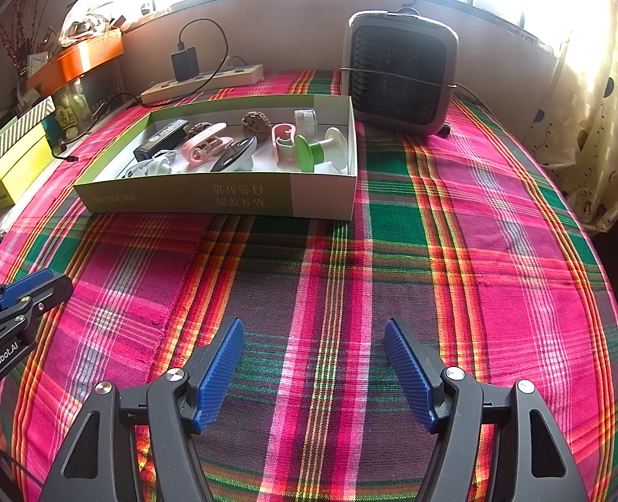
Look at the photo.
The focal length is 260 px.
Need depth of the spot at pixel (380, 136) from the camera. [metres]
~0.243 metres
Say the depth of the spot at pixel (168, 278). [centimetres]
~14.3 centimetres
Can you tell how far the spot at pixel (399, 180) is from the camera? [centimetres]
~19.6 centimetres
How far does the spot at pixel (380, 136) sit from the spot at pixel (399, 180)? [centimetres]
~7.7 centimetres
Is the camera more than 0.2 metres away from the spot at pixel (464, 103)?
Yes
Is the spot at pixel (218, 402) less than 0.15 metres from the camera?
Yes
